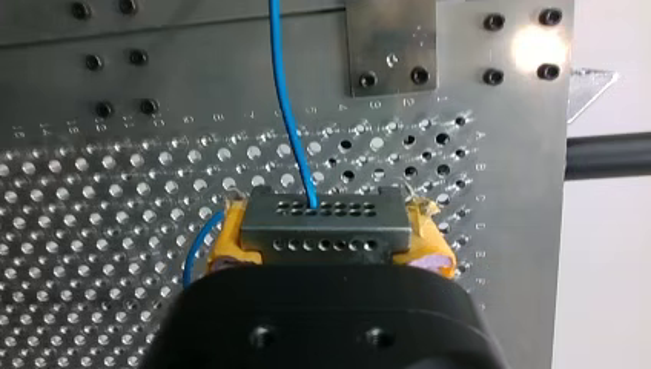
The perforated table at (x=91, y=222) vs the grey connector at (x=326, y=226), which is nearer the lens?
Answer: the grey connector
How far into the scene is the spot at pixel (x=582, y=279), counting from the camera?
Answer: ~34.2 cm
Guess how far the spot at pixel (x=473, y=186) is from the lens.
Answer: ~29.3 cm
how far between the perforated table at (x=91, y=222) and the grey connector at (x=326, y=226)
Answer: ~27.3 cm
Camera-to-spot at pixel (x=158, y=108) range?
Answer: ~29.8 cm
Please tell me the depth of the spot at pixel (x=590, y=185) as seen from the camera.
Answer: ~32.1 cm
